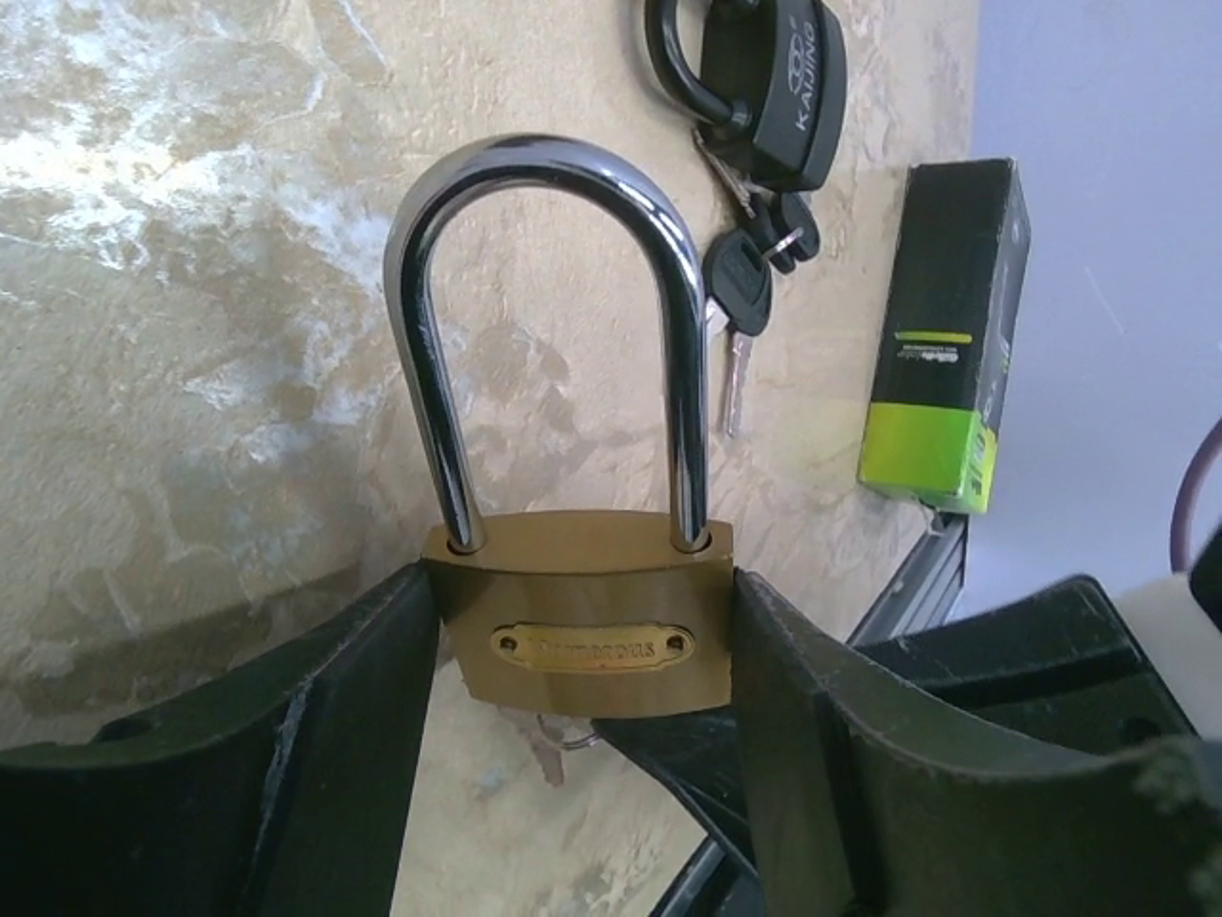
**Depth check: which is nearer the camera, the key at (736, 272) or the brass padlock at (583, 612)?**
the brass padlock

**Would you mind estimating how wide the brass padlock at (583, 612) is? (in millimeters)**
47 mm

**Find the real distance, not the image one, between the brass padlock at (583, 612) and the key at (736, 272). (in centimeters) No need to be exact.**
15 cm

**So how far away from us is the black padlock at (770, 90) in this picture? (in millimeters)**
213 mm

